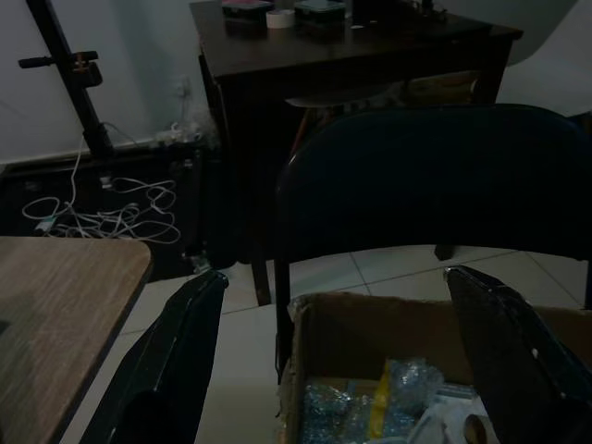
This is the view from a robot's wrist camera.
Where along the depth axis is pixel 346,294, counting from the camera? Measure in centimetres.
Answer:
~46.2 centimetres
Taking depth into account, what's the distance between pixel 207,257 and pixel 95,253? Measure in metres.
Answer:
~0.989 metres
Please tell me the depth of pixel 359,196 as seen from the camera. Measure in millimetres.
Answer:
~497 millimetres
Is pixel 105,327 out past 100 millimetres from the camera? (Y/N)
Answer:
Y
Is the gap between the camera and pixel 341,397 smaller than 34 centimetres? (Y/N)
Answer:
N
